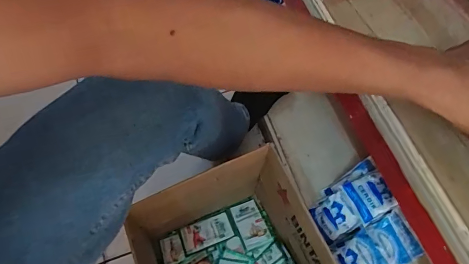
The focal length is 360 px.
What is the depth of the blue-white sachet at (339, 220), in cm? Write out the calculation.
Endpoints: (324, 197), (348, 235)
True size ≈ 8.3 cm
Apparent size = √((348 - 324)² + (235 - 197)²) = 45 px
Depth = focal length × true size / apparent size = 360 × 8.3 / 45 = 66.4 cm
